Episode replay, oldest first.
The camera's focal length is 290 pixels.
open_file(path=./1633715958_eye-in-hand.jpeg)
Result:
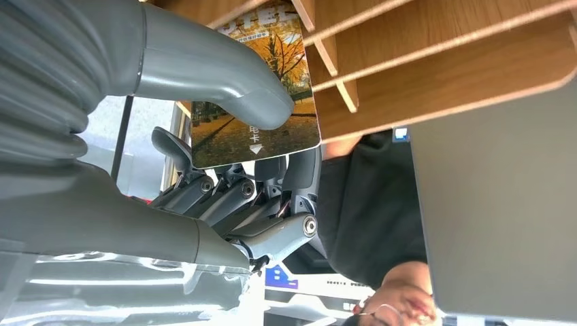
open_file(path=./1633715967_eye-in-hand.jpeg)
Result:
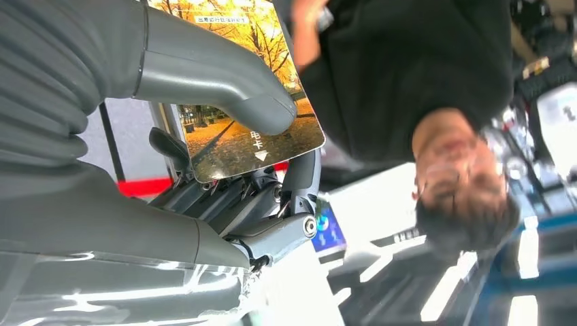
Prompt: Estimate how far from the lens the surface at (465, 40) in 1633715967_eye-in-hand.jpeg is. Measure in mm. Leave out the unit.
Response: 606

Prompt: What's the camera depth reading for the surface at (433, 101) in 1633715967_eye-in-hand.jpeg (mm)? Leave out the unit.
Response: 630

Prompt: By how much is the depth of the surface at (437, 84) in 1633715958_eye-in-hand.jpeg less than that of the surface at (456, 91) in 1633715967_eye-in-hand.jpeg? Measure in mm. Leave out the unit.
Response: 477

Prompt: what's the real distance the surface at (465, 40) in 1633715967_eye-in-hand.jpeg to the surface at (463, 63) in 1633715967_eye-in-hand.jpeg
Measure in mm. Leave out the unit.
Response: 45

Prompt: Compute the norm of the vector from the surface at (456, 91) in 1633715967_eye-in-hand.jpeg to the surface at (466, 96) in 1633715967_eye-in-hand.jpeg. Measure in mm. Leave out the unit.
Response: 23

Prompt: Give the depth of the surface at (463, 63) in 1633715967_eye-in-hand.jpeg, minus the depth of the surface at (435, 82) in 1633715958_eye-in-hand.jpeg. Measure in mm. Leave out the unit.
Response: 468

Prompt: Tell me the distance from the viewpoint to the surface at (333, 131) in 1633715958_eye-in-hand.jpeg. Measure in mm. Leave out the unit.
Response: 166

